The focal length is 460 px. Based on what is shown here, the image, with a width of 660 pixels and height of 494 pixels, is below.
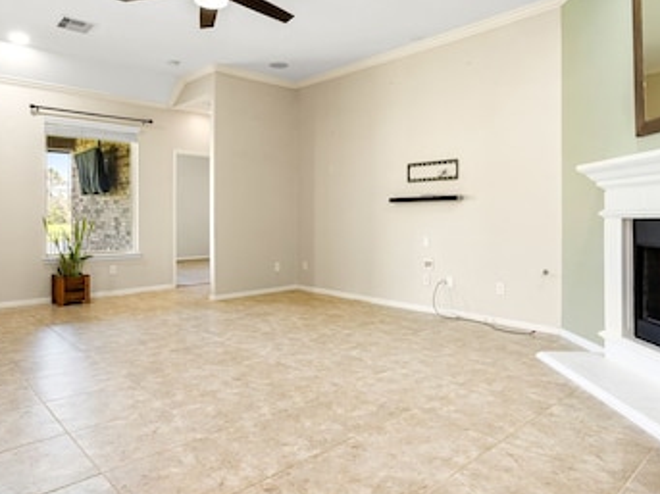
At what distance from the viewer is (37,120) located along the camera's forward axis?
210 inches

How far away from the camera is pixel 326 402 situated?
2738 millimetres

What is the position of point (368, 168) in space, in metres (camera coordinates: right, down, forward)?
(0.47, -1.01, 5.77)

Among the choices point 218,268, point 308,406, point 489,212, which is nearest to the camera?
point 308,406

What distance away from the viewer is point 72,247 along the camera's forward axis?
573 cm

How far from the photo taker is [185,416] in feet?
8.29

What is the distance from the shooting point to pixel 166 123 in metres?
6.49

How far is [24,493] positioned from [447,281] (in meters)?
4.08

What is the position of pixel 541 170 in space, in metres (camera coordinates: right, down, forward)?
(1.89, -0.71, 4.21)

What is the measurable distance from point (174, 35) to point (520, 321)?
4488 mm

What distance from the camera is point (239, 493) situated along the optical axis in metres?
1.86

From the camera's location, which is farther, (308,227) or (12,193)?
(308,227)

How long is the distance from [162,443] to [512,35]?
439 cm

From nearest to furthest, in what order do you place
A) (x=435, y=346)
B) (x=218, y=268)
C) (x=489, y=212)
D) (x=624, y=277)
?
1. (x=624, y=277)
2. (x=435, y=346)
3. (x=489, y=212)
4. (x=218, y=268)

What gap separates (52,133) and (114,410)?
14.4ft

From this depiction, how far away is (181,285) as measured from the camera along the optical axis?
7.01 m

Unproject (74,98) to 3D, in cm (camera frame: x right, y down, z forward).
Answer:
(-325, -189, 559)

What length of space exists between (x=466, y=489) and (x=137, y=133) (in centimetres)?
591

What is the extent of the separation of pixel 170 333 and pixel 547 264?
137 inches

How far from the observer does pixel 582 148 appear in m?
3.75

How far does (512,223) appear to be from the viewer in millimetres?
4462

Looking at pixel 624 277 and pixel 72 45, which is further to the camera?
pixel 72 45

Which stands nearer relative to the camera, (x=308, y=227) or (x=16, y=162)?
(x=16, y=162)
